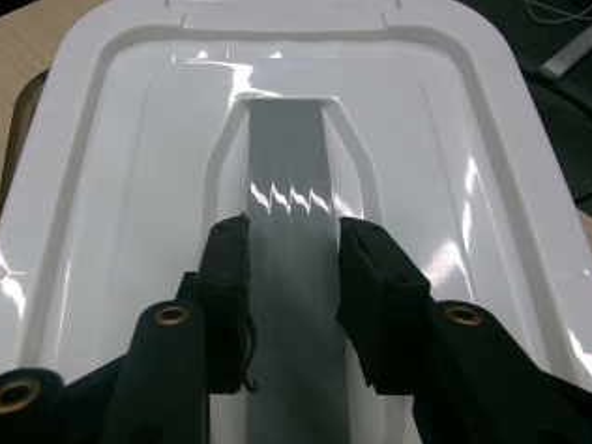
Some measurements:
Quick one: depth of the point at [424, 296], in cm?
about 7.6 centimeters
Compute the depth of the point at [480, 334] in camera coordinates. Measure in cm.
about 6.7 centimeters
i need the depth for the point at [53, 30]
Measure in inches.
about 16.6 inches
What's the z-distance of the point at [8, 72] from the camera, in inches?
about 15.2 inches
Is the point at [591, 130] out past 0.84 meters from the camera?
yes
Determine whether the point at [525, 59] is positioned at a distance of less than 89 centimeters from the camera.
no
